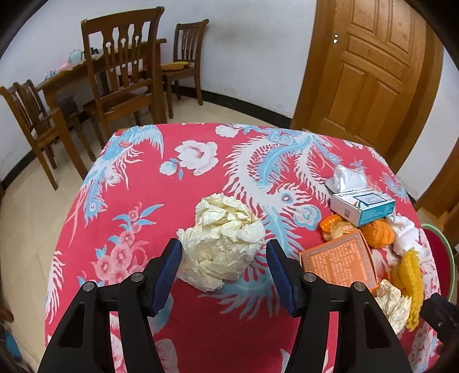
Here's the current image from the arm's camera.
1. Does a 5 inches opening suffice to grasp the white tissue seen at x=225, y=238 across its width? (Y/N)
Y
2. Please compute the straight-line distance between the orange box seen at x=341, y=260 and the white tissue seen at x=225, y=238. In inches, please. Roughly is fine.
~3 inches
